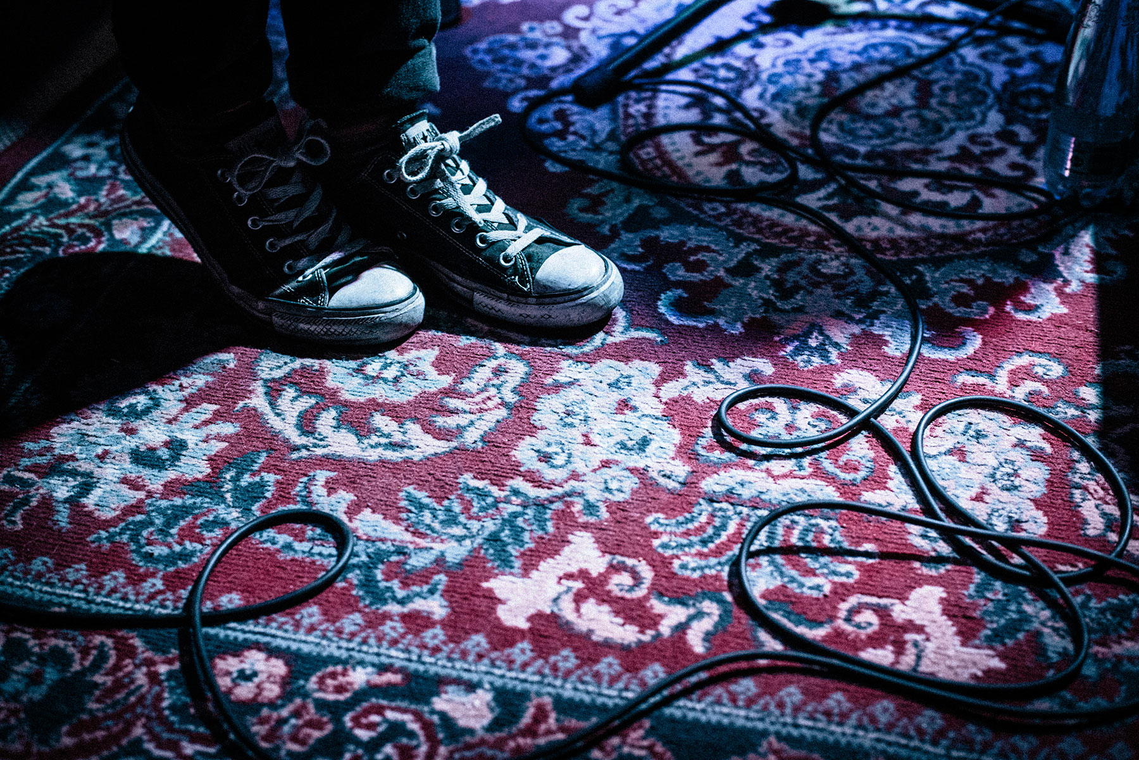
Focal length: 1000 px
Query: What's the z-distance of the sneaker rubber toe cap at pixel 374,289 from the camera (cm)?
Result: 67.5
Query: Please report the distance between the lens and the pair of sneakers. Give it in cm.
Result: 71.9
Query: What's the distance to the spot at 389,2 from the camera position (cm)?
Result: 62.9
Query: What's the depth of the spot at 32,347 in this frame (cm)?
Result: 69.7
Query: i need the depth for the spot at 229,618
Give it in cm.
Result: 53.7
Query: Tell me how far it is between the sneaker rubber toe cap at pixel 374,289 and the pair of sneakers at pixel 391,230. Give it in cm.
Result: 6.4
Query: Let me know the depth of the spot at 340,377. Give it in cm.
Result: 66.9
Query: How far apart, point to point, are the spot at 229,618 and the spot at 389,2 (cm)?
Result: 38.2
